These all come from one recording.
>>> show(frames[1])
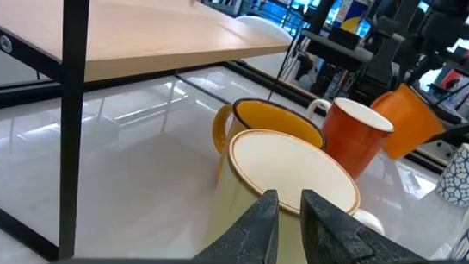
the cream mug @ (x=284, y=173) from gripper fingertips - 3 inches
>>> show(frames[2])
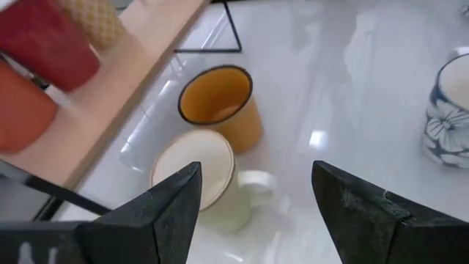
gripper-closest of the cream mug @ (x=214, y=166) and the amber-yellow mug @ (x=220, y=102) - The cream mug
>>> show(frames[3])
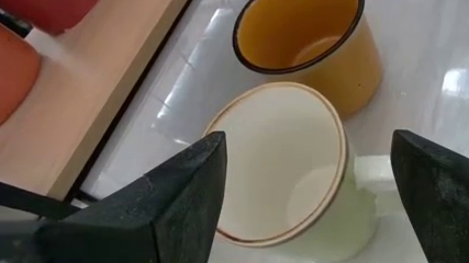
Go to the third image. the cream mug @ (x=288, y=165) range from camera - 8 inches
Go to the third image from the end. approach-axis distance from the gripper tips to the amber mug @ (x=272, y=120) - 10 inches
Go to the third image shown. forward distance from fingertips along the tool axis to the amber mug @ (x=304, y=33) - 10 inches
